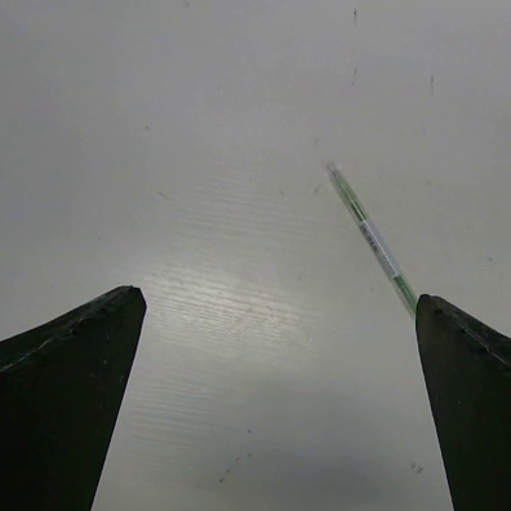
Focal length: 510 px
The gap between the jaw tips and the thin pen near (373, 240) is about 23.4 centimeters.
